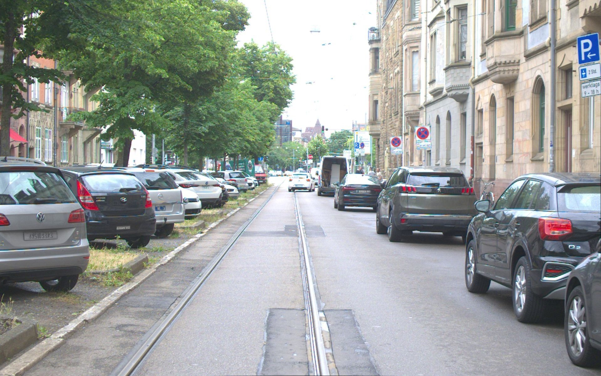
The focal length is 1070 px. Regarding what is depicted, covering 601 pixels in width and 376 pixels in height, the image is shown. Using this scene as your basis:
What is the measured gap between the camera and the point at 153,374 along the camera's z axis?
786 cm

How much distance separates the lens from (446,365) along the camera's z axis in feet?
27.4

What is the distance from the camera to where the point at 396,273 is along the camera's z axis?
15443 millimetres

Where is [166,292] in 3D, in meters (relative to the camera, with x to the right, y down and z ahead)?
(-1.59, 1.29, 12.92)

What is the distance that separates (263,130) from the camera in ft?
205

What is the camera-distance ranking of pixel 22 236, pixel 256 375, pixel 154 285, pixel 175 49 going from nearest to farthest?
pixel 256 375
pixel 22 236
pixel 154 285
pixel 175 49

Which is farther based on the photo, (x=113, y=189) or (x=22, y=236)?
(x=113, y=189)

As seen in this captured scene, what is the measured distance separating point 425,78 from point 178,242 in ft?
121

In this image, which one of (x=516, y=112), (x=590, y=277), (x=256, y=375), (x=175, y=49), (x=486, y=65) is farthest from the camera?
(x=486, y=65)

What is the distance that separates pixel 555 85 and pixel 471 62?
12433 millimetres

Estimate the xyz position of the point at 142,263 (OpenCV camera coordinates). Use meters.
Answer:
(-2.12, 1.07, 14.64)

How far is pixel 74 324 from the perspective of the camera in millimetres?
9964

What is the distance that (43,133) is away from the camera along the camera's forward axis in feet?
210

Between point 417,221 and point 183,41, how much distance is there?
29.4 ft

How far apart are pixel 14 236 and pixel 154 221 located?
7.67 metres

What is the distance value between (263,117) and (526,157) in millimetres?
33180

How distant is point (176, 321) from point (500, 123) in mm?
26615

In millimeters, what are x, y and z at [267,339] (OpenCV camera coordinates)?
(-269, 1347, 9349)

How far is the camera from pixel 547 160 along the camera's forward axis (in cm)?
2870

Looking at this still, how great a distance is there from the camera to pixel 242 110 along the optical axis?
5123cm

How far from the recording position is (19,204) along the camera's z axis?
37.8 feet

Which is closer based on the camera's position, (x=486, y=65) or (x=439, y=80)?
(x=486, y=65)

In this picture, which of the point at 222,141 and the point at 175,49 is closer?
the point at 175,49
